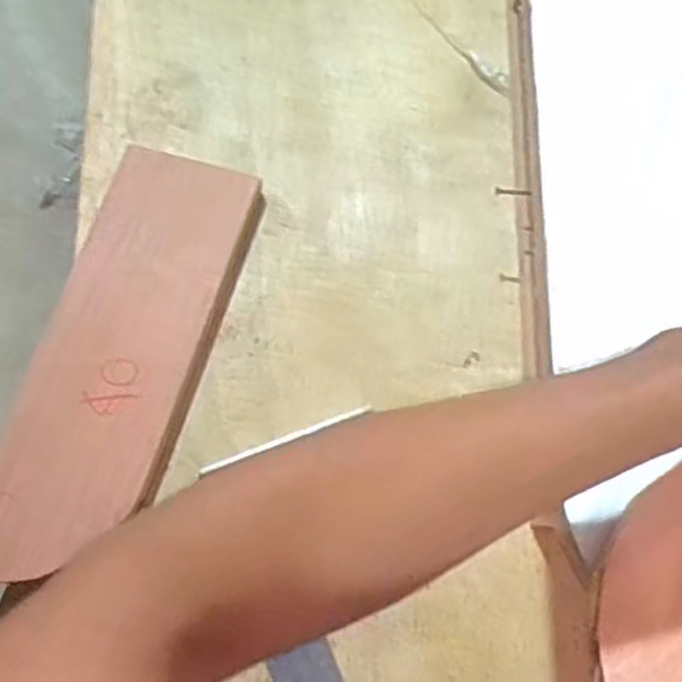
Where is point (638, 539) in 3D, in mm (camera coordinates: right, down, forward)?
(131, 89, 341)

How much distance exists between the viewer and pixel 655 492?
0.35m

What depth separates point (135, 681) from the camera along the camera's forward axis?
20.7cm

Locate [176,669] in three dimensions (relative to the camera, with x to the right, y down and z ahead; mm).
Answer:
(-50, 99, 217)

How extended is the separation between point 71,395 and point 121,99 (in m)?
0.28

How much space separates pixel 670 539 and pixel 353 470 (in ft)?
0.54

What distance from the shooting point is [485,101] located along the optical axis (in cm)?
69.1

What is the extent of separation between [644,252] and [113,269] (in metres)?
0.37

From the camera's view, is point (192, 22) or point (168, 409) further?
point (192, 22)

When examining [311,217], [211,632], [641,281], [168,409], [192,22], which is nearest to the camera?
[211,632]

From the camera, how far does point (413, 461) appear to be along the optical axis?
270 mm

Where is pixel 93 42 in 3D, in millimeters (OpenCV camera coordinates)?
(-221, -261, 708)

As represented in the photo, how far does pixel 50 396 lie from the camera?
541mm

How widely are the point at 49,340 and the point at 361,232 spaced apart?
26.1cm

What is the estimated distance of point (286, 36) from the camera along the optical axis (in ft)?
2.38

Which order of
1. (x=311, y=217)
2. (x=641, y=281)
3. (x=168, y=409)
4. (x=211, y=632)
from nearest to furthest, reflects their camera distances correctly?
1. (x=211, y=632)
2. (x=641, y=281)
3. (x=168, y=409)
4. (x=311, y=217)

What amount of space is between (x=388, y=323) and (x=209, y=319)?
0.14 metres

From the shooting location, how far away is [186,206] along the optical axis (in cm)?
61.2

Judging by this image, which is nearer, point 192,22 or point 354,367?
point 354,367

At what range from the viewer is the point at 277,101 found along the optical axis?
0.69 m

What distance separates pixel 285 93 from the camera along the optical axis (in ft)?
2.29

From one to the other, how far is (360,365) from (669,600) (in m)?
0.31

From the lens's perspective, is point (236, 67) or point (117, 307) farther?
point (236, 67)
